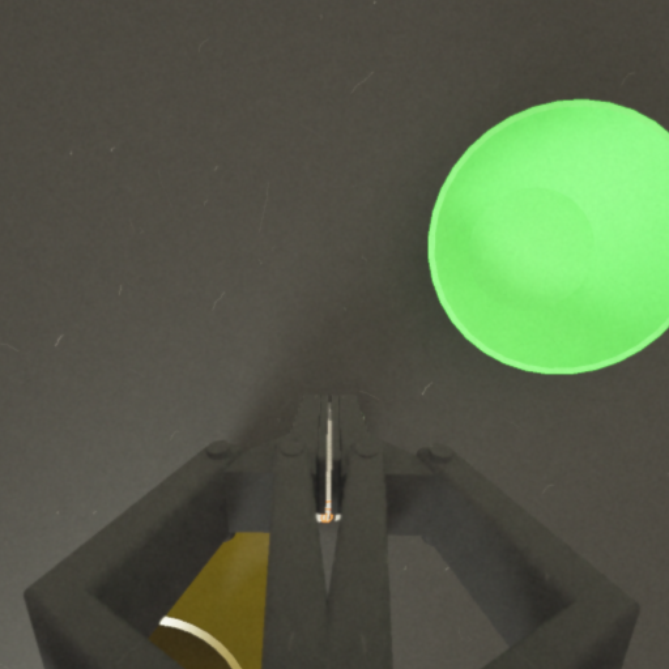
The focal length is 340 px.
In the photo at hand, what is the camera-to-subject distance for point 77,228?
0.218m

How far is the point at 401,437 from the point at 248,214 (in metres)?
0.174

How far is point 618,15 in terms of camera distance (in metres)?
0.192

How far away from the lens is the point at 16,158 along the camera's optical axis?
0.214 meters

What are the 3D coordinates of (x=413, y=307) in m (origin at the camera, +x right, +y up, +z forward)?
(0.049, 0.017, 0.216)

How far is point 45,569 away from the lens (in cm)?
25.0

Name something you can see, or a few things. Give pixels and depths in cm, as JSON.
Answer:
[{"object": "bowl", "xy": [565, 237], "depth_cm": 20.4}]

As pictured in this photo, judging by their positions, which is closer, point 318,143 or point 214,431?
point 318,143

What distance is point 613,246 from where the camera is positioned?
0.651 feet

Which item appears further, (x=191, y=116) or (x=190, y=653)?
(x=191, y=116)

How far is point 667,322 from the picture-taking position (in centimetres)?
17.6

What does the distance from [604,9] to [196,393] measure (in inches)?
13.14

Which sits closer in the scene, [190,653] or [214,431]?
[190,653]

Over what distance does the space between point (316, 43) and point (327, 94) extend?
0.030 meters

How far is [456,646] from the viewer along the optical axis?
244mm

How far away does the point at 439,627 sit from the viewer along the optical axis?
0.796 ft

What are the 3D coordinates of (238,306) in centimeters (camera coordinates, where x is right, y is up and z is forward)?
(-6.3, 1.9, 22.1)

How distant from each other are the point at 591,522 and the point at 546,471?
0.045m
